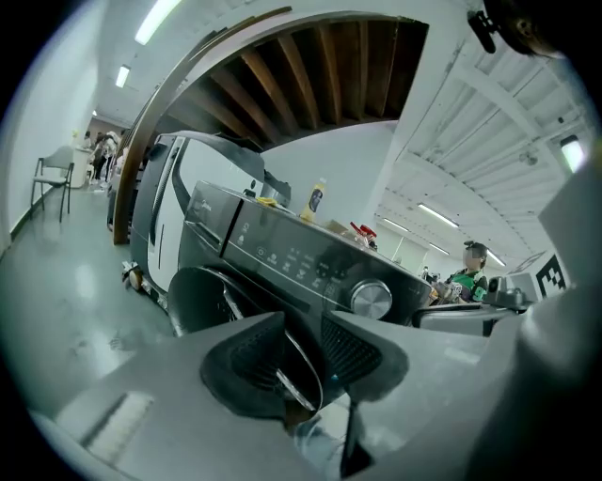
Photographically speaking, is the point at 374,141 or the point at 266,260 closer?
the point at 266,260

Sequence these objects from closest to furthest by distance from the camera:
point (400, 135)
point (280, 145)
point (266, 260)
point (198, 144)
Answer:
1. point (266, 260)
2. point (198, 144)
3. point (400, 135)
4. point (280, 145)

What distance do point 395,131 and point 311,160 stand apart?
3.281 feet

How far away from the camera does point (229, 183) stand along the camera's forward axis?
57.3 centimetres

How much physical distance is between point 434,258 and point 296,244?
5.262 metres

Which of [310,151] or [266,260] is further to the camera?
[310,151]

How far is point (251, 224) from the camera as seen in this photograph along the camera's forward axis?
25.1 cm

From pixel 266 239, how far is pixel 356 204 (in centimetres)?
138.5

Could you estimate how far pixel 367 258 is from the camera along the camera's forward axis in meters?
0.202

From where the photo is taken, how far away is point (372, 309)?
0.183 metres

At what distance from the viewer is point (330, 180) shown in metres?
1.439

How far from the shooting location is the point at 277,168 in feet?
5.241

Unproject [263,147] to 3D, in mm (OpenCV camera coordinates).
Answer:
(-503, -1230, 1615)

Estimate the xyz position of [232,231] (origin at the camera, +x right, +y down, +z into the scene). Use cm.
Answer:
(-13.7, -1.9, 26.3)

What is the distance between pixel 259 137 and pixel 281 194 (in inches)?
36.71

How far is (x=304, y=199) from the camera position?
152.5 cm

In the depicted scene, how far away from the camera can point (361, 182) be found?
1.369 m

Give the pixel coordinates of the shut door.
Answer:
(217, 291)
